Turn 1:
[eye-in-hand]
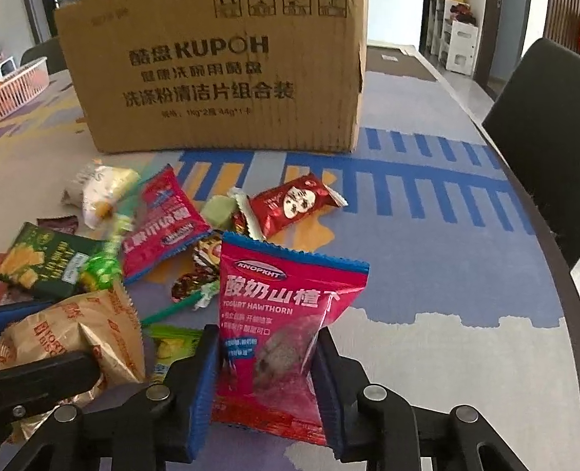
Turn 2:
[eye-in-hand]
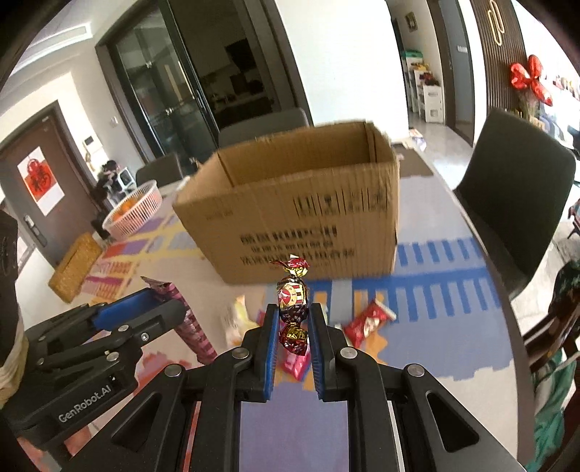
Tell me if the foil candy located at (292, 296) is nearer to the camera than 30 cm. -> Yes.
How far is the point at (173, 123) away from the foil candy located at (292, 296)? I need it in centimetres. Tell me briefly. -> They're about 201.5 cm apart.
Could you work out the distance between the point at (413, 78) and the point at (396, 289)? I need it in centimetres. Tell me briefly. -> Best guess: 400.7 cm.
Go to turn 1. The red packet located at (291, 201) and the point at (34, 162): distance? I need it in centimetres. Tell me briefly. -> That's roughly 31.6 cm.
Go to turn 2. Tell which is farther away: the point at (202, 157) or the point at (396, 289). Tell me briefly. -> The point at (202, 157) is the farther one.
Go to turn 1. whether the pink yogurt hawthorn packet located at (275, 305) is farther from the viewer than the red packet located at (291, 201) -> No.
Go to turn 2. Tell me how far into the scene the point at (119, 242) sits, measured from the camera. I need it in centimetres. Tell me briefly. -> It's 58.8 cm away.
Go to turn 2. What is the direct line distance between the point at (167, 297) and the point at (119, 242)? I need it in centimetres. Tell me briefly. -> That's roughly 67.4 cm.
